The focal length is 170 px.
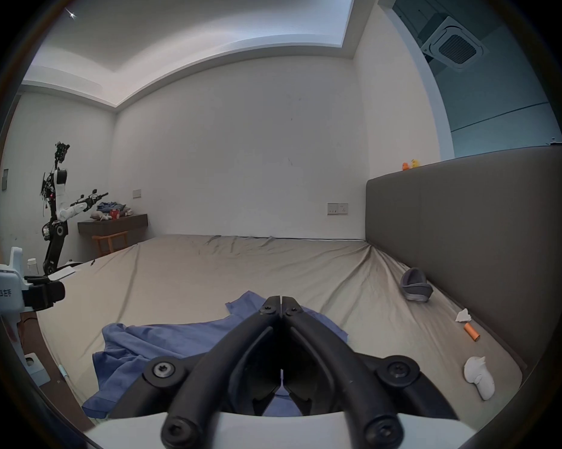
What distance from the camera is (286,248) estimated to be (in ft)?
3.743

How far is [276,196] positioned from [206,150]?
0.796 meters

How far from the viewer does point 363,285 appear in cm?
60.0

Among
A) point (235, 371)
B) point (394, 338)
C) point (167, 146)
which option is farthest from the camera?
point (167, 146)

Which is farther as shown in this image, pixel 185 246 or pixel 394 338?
pixel 185 246

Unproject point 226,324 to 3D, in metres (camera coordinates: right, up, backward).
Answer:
(-0.147, -0.267, -0.391)

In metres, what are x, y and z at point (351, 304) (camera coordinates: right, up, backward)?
(0.231, -0.260, -0.489)

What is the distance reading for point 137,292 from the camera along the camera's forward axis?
19.14 inches

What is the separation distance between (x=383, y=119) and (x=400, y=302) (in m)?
1.163

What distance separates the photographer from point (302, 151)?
4.353 feet

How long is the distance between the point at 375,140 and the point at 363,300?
1186mm

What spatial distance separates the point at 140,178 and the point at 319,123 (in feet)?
6.577

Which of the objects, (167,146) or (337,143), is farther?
(167,146)

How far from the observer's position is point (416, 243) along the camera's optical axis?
61.6cm

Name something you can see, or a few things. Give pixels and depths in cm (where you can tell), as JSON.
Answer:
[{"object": "grey curved cushion", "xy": [415, 287], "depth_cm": 41.8}, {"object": "grey headboard", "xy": [461, 230]}, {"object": "orange tube", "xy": [471, 333]}, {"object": "shirt", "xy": [179, 339], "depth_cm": 31.8}]

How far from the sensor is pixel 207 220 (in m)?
1.494

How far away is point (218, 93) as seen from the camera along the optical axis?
130.7cm

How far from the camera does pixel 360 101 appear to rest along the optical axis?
1187 mm
